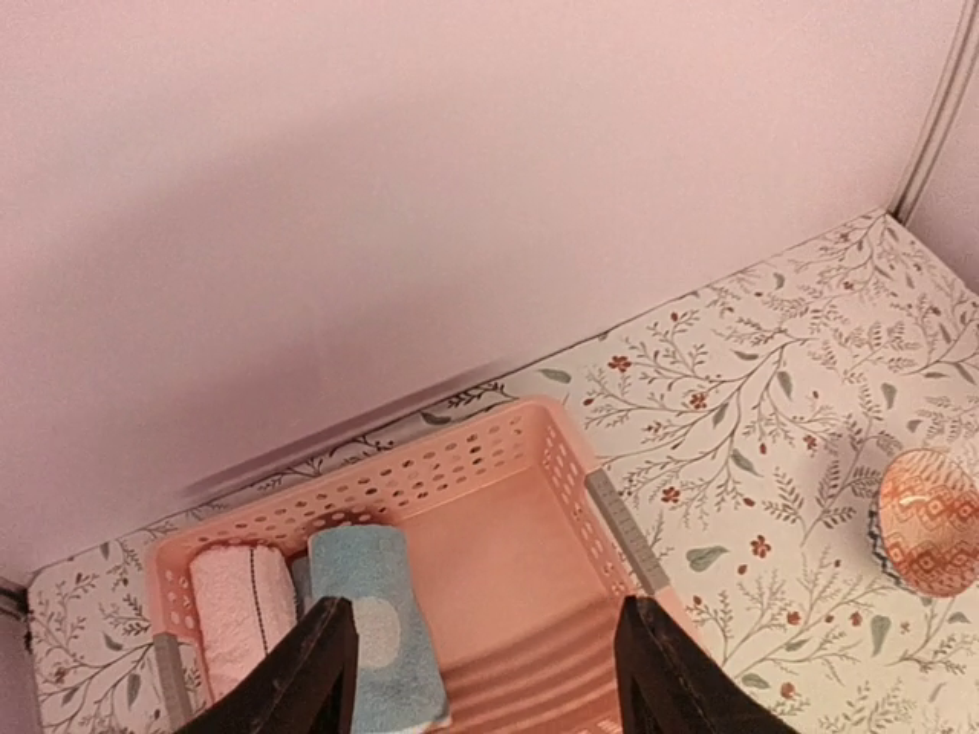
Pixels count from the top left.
[request] Sideways move to line up with the towel located at [242, 584], please. [centimeters] Return JSON. Positive means right.
[reply] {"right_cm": -15.2}
[request] Tell the distance of the fingers tips to the pink basket located at [522, 580]. [centimeters] Return JSON.
[reply] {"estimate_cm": 26.1}
[request] Along the tool's pointing axis, how far past the tip is the towel located at [242, 584] (centimeters)? Return JSON.
[reply] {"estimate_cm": 13.0}
